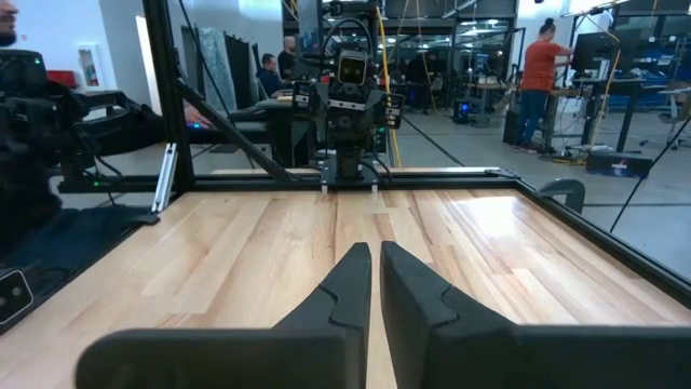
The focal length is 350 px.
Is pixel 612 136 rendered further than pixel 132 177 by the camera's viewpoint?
Yes

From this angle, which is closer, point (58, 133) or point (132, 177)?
point (58, 133)

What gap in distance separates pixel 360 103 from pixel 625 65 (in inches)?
202.09

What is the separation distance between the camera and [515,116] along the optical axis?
5.06m

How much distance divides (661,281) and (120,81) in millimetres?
5459

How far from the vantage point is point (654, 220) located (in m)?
2.69

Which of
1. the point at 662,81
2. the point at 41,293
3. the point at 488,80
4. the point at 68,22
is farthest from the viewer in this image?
the point at 488,80

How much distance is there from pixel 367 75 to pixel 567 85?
17.261ft

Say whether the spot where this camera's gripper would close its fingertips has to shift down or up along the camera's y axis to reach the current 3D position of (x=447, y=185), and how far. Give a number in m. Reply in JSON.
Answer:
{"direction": "up", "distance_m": 0.046}

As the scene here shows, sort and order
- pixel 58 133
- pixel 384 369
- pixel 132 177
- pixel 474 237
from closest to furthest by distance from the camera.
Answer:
pixel 384 369
pixel 474 237
pixel 58 133
pixel 132 177

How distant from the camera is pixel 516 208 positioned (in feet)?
2.17

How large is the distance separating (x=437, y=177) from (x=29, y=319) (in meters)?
0.73

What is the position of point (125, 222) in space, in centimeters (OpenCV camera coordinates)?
(-40.4, 4.5, 64.4)

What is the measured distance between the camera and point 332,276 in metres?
0.08

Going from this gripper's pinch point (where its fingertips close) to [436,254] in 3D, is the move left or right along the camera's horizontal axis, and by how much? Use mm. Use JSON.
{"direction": "right", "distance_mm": 123}

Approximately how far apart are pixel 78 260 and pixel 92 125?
0.37 metres

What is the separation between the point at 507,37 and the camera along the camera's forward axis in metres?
5.40

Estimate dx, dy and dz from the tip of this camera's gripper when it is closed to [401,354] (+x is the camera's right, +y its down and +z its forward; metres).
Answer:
(0.002, 0.017, -0.031)

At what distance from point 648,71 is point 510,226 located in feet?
19.02

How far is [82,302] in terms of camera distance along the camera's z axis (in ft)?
1.31

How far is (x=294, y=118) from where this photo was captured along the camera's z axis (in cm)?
122.7

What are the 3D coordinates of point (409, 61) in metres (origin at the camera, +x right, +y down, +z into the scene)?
(1.184, -2.417, 6.160)

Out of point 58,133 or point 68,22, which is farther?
point 68,22

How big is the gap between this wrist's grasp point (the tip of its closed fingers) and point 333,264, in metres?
0.37

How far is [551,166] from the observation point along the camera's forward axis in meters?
4.16

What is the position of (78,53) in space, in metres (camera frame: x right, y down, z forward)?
(-3.119, -1.698, 4.064)

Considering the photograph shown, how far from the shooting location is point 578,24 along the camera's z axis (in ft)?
15.42
